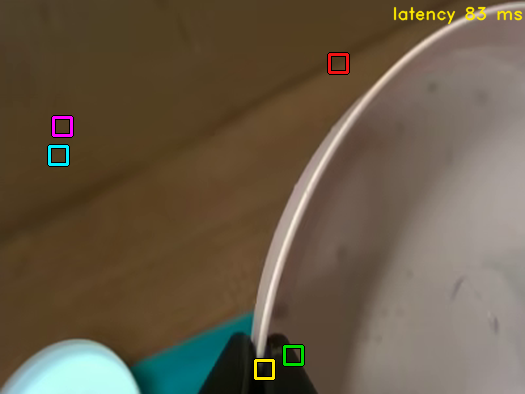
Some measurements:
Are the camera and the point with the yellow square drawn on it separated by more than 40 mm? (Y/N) Y
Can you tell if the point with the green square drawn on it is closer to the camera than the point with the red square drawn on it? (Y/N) Y
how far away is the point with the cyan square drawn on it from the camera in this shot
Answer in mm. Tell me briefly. Maybe 542 mm.
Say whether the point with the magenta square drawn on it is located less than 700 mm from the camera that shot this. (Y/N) Y
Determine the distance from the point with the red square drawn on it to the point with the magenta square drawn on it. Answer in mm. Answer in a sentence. My estimate is 347 mm.
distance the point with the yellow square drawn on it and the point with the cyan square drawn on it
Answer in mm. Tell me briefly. Roughly 538 mm.
